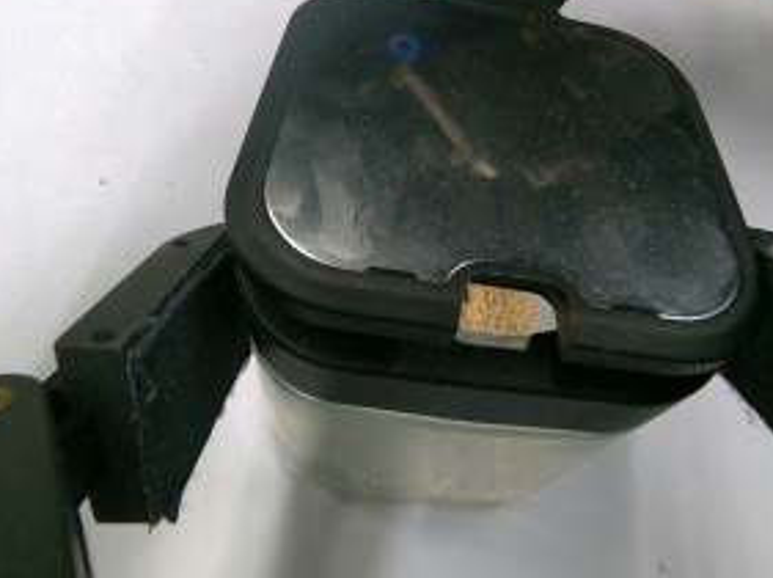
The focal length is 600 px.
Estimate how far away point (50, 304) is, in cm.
16.1
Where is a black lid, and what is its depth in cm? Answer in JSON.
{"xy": [480, 144], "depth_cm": 8.2}
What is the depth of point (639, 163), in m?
0.084
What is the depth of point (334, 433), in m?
0.095
